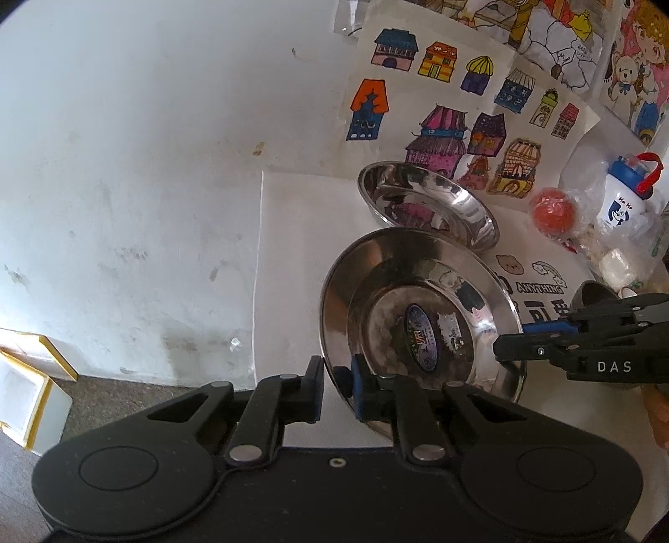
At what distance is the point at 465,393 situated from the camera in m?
0.09

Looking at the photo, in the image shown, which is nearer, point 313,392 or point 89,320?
point 313,392

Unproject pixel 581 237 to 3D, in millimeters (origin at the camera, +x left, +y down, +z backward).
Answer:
(-381, -78, -377)

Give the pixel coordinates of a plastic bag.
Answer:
(554,211)

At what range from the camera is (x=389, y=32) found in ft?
0.79

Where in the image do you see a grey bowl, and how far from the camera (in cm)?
(594,293), 24.7 cm

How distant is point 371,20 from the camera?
0.23 metres

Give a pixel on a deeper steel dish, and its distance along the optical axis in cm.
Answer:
(427, 205), 34.8 cm

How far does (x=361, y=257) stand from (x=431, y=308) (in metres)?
0.07

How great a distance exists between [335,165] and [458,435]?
0.35 meters

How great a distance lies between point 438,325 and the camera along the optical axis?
0.714ft

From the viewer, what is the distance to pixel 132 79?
0.23 meters

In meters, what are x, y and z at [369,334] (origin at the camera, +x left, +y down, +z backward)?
(-0.020, 0.031, -0.200)

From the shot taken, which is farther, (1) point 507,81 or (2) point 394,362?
(1) point 507,81

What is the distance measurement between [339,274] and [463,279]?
0.323 ft

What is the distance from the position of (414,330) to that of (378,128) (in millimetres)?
247

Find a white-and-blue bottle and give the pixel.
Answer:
[627,196]

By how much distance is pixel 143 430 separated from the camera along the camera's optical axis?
59 mm

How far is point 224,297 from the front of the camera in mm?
512

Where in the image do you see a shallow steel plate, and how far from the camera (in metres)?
(418, 309), 0.219 metres

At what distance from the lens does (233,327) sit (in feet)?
1.90

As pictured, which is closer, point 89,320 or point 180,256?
point 180,256
